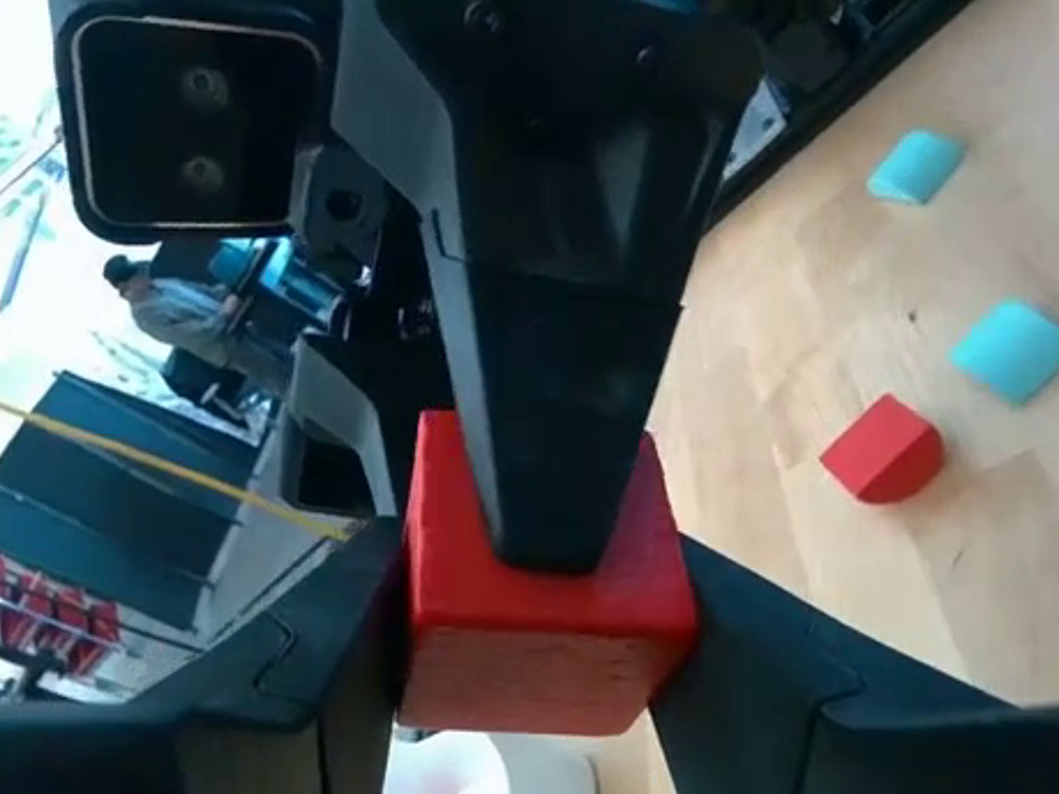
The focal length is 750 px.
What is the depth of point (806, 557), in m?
0.319
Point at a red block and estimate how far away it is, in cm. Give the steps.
Pixel: (550, 652)
Opposite edges: (412, 569), (688, 580)
Size in pixels = sqrt((688 - 412)**2 + (580 - 569)**2) = 276 px
Actual size ~ 3.1 cm
Depth = focal length * actual size / size in pixels = 750 * 3.1 / 276 = 8.4 cm
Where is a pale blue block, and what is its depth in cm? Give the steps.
Pixel: (1016, 351)
Opposite edges: (990, 389), (1040, 314)
Size in pixels = sqrt((1040 - 990)**2 + (389 - 314)**2) = 90 px
Actual size ~ 3.1 cm
Depth = focal length * actual size / size in pixels = 750 * 3.1 / 90 = 25.8 cm
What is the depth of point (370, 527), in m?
0.095
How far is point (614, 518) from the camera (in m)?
0.083
